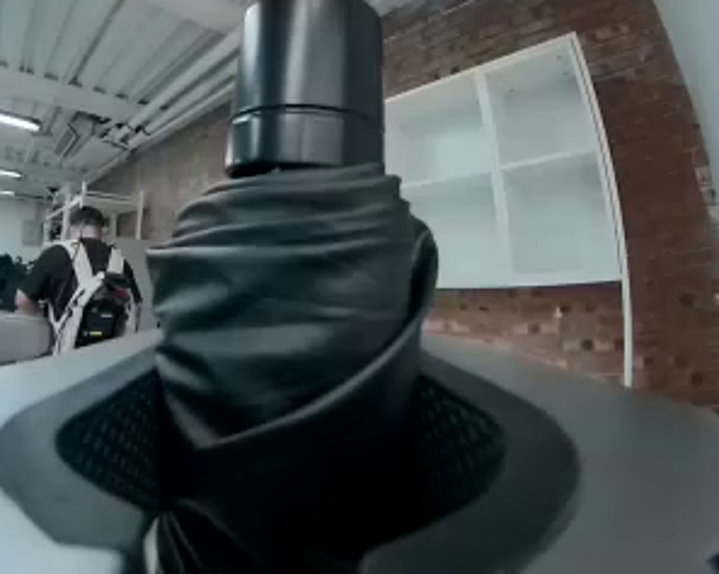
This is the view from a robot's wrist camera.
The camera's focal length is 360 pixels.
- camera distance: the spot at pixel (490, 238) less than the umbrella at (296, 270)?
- nope
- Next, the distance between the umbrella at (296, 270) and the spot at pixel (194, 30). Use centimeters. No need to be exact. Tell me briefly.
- Going straight from the umbrella at (296, 270) to the spot at pixel (194, 30) covers 265 centimeters.
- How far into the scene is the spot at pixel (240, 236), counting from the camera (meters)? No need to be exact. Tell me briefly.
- The spot at pixel (240, 236) sits 0.08 meters from the camera.
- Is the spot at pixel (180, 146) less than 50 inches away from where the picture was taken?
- nope
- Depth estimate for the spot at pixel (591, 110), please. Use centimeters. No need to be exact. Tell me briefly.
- The spot at pixel (591, 110) is at a depth of 79 centimeters.
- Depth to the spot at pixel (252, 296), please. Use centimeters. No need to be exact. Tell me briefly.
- The camera is separated from the spot at pixel (252, 296) by 8 centimeters.
